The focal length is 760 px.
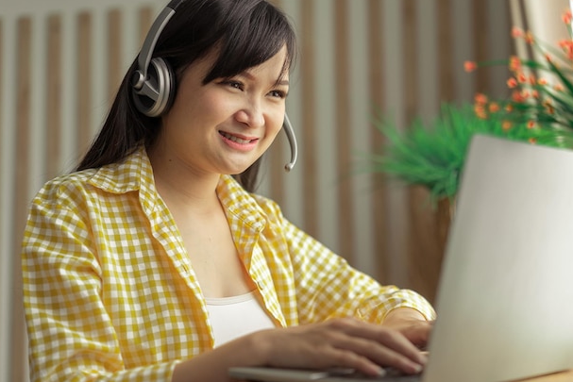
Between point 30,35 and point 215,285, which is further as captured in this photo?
point 30,35

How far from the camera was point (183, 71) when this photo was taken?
1.29m

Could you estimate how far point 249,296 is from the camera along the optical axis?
51.9 inches

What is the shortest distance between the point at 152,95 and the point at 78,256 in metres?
0.31

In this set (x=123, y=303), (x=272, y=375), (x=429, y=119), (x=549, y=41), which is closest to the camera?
(x=272, y=375)

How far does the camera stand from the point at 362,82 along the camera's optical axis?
3495 mm

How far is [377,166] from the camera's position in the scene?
3.42m

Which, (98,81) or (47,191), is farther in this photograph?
(98,81)

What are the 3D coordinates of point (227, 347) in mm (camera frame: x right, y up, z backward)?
(-66, -177, -861)

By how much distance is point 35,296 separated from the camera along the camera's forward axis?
106 cm

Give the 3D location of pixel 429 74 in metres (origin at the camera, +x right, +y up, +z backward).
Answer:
(0.64, 0.52, -3.43)

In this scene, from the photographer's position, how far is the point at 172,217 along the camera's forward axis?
1248mm

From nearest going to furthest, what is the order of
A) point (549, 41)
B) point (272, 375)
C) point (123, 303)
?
point (272, 375)
point (123, 303)
point (549, 41)

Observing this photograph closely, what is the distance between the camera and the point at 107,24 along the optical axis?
151 inches

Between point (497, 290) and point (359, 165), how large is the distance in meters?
2.74

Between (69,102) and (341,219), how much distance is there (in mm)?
1492

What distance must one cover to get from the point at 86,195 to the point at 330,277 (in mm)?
523

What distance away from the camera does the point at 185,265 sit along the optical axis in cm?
119

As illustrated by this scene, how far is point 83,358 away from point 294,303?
1.78ft

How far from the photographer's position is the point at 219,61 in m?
1.24

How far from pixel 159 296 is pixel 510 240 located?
606 millimetres

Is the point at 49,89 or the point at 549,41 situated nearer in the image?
the point at 549,41

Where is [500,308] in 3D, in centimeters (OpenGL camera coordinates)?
(21, -11, -74)
